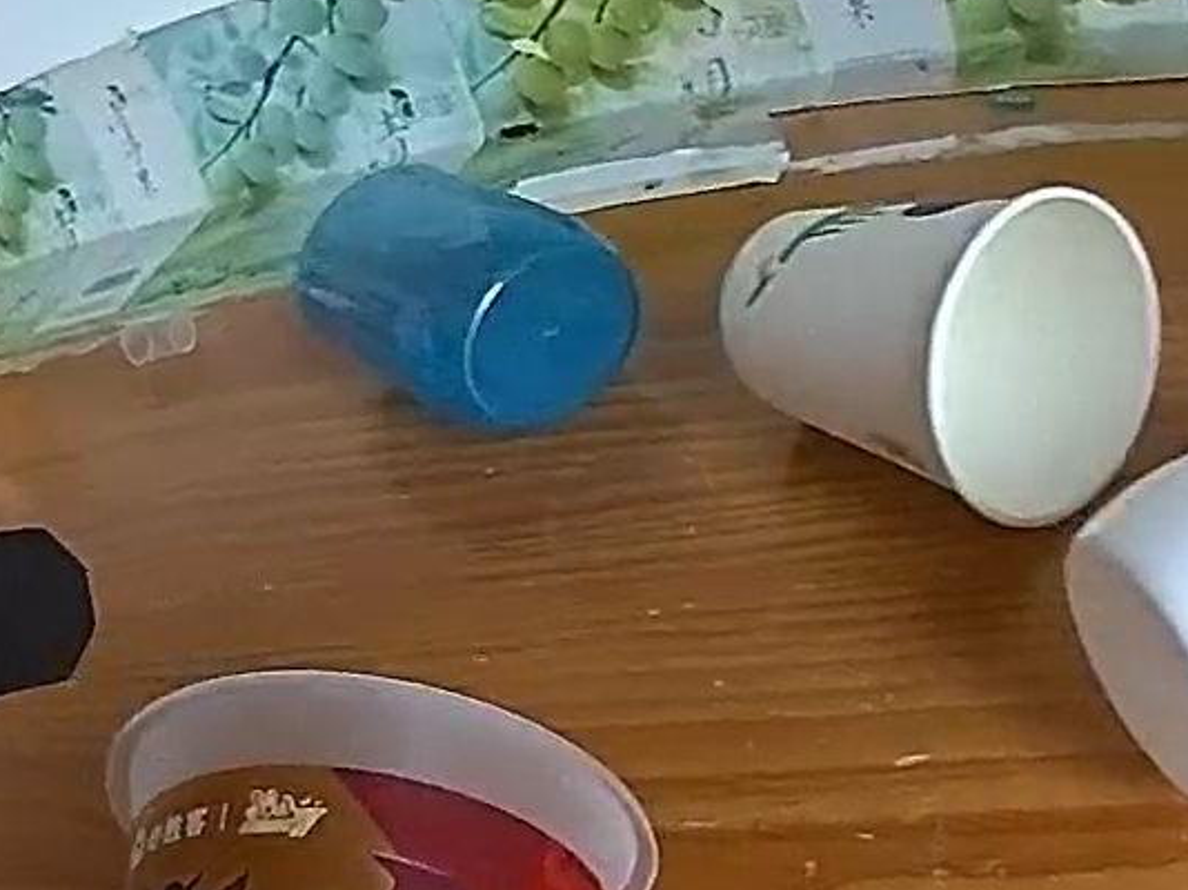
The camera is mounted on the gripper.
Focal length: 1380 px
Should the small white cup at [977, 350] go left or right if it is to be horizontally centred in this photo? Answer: left
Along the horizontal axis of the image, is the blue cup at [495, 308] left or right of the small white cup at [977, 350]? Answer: left
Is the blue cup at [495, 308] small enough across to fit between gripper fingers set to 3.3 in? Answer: yes
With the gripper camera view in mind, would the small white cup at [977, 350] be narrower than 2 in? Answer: no
